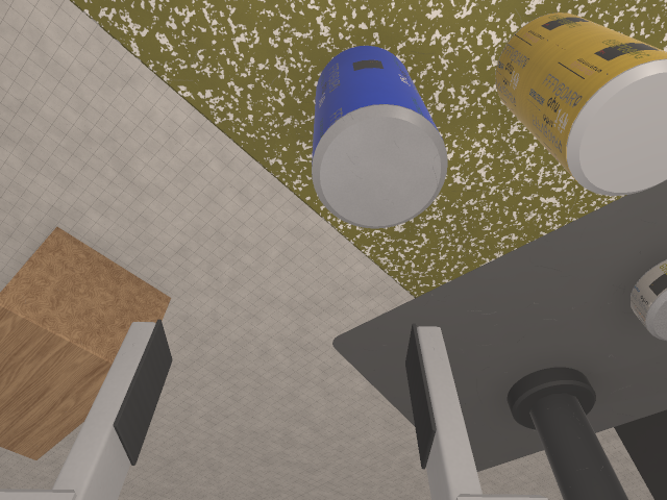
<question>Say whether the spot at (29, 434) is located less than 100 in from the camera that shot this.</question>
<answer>yes</answer>
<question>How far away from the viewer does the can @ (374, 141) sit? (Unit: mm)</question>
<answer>209 mm</answer>
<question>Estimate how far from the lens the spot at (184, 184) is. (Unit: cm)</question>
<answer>131.6 cm</answer>
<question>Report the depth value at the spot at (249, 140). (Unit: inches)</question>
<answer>13.2 in</answer>
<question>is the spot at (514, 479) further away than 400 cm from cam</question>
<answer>no</answer>
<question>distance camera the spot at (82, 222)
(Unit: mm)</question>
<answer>1386 mm</answer>
